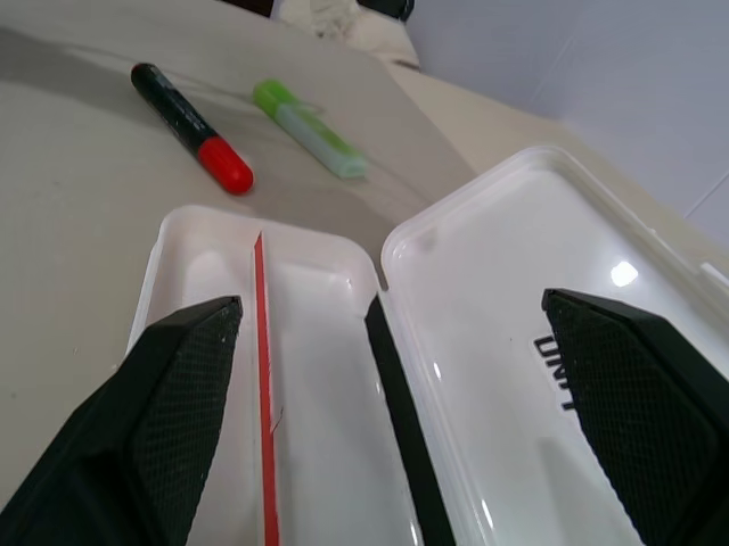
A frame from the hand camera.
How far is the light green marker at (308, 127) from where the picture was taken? Approximately 31.2 centimeters
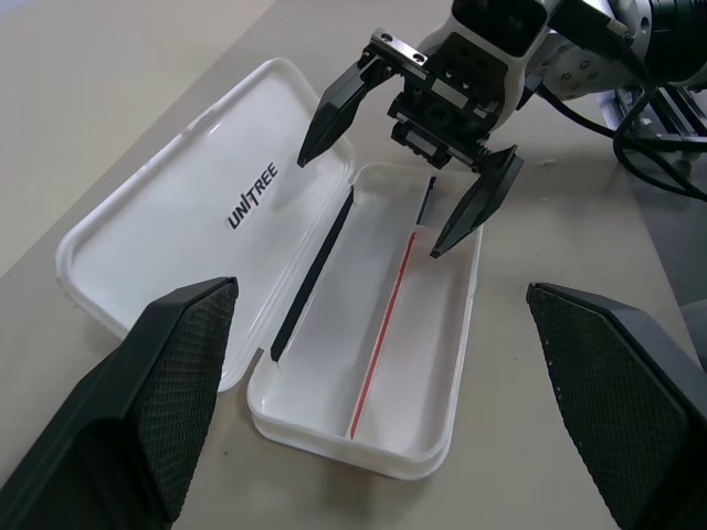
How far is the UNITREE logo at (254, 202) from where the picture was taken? Approximately 23.7 centimeters
